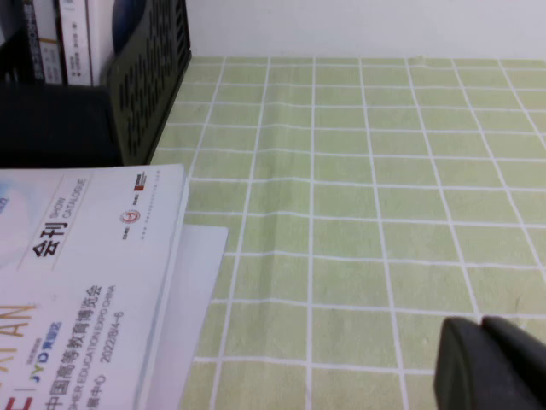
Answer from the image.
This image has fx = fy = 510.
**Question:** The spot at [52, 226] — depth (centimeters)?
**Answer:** Around 28.7 centimeters.

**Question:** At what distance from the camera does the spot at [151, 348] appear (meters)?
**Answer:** Its depth is about 0.233 meters.

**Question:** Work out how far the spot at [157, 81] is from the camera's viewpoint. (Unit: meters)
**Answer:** 0.422 meters, roughly.

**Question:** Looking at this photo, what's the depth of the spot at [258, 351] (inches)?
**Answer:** The camera is 11.0 inches from the spot at [258, 351].

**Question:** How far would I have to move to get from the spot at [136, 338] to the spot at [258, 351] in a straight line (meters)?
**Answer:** roughly 0.073 meters

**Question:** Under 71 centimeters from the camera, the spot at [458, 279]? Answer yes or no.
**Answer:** Yes

